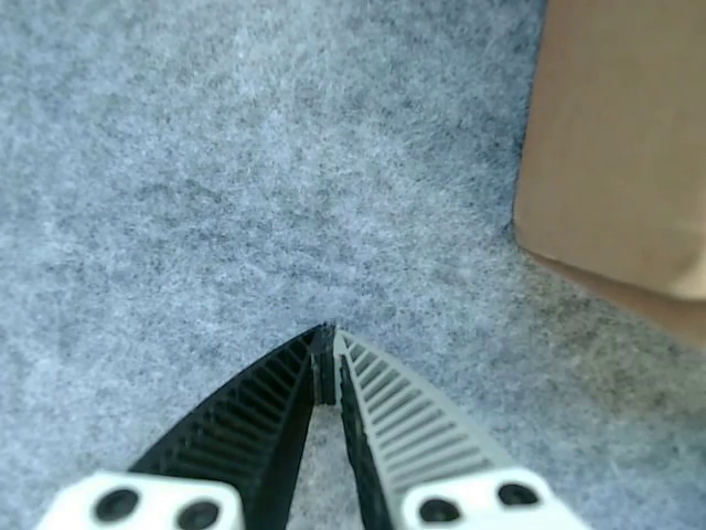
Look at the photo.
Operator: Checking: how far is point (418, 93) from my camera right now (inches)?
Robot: About 3.9 inches.
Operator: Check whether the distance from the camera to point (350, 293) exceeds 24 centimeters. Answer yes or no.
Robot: No.
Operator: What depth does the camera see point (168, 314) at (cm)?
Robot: About 10.8 centimeters.
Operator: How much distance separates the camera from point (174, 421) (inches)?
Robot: About 4.5 inches.
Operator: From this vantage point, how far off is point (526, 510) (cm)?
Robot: About 7.0 centimeters.
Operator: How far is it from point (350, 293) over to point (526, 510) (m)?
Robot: About 0.052 meters.
